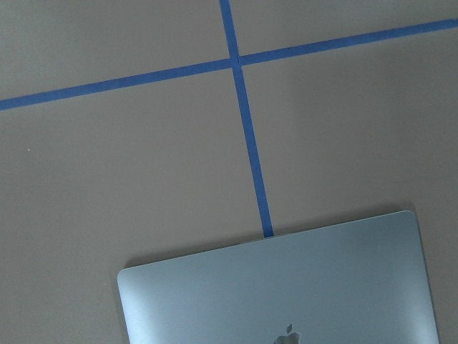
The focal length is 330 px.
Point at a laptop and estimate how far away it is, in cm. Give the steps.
Position in the image: (342, 283)
Endpoints: (128, 330), (426, 276)
Size in pixels = sqrt((426 - 128)**2 + (330 - 276)**2) = 303 px
True size ~ 31.3 cm
Distance = focal length * true size / size in pixels = 330 * 31.3 / 303 = 34.1 cm
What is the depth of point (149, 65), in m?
0.339
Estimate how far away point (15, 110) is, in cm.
33.5
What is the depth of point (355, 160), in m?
0.348
